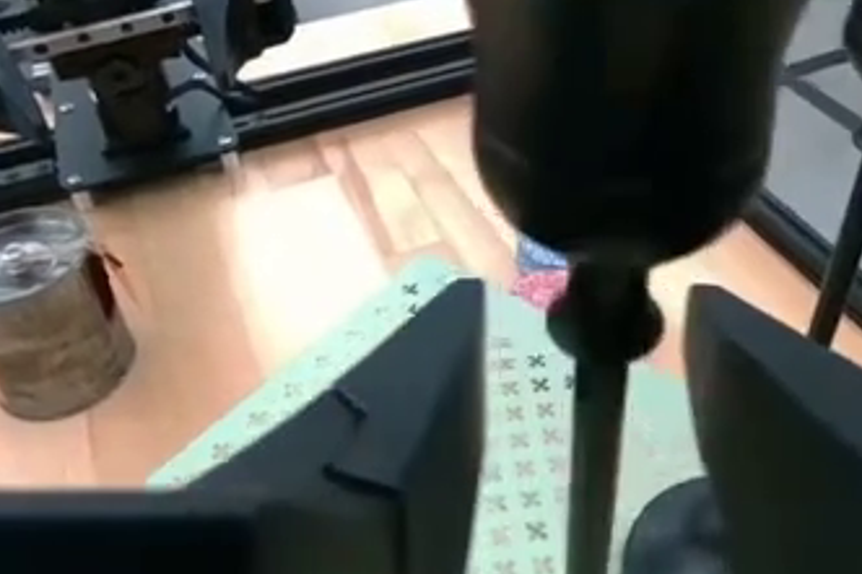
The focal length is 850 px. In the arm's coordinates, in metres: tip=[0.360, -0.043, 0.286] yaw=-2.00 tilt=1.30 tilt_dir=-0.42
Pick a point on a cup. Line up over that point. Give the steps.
Cup: at (634, 1)
Where the gripper would land: below the image
Gap right in the image ≈ 0.001 m
Gap up in the image ≈ -0.012 m (measured in the arm's xy plane; from this camera angle, the point appears above the landing spot)
Image right, in the arm's axes = (cos(yaw), sin(yaw)) = (cos(-2.00), sin(-2.00)) = (-0.416, -0.909)
Image up, in the arm's axes = (-sin(yaw), cos(yaw)) = (0.909, -0.416)
Move = gap right · image right + gap up · image up = 0.001 · (-0.416, -0.909) + (-0.012) · (0.909, -0.416) = (-0.011, 0.004) m
New position = tip + move = (0.360, -0.043) + (-0.011, 0.004) = (0.349, -0.039) m
Distance to move = √((-0.011)² + 0.004²) = 0.012 m
Lined up before moving (within 0.02 m)? 0.012 < 0.02, so yes
